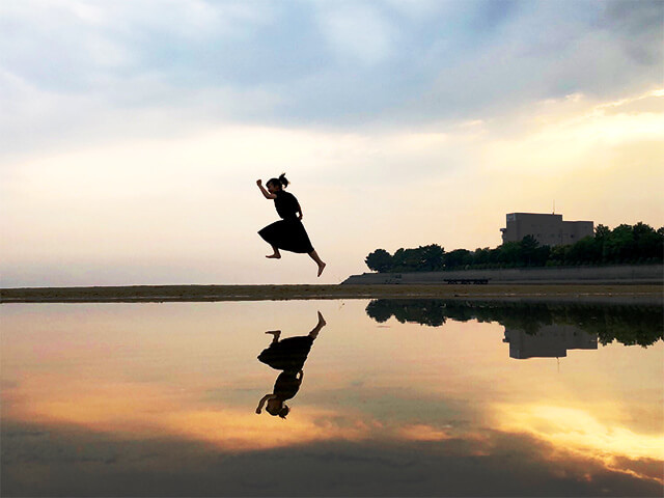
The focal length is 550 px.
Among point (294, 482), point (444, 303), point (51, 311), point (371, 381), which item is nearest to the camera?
point (294, 482)

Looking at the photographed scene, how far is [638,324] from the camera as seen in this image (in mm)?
16750

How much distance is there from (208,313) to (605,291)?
1480 inches

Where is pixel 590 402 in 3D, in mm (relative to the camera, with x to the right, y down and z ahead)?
(3081, 1821, 6488)

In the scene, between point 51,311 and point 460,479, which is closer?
point 460,479

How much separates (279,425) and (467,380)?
3.47 metres

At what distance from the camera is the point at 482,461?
14.5 ft

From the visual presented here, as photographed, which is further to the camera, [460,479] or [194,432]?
[194,432]

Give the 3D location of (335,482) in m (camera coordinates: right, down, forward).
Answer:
(0.03, 1.71, 3.99)

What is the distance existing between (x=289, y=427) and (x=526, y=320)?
14.4 metres

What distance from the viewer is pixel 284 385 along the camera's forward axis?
7.52m

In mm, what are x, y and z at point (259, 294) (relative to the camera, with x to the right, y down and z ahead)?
(-5534, 3464, 41844)

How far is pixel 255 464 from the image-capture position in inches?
171

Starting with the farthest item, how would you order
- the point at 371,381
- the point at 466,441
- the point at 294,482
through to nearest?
1. the point at 371,381
2. the point at 466,441
3. the point at 294,482

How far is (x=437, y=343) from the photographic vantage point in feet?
39.8

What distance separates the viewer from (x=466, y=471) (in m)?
4.20

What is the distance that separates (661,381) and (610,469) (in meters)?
4.40

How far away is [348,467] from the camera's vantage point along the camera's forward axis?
4.30 meters

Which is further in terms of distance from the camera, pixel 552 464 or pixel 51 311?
pixel 51 311

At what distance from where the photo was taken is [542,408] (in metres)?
6.18

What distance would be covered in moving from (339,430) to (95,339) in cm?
996

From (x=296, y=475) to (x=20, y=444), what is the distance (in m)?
2.68

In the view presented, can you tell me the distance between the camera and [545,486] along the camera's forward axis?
3922 mm
